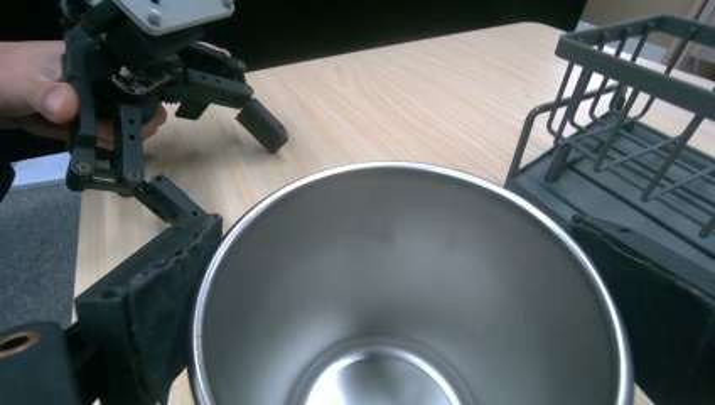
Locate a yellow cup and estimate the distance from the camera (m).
I can't spot any yellow cup.

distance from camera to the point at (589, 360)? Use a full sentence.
The range from the camera to the point at (589, 360) is 0.069 metres.

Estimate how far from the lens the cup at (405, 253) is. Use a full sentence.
The camera's distance to the cup at (405, 253) comes out to 0.097 metres.

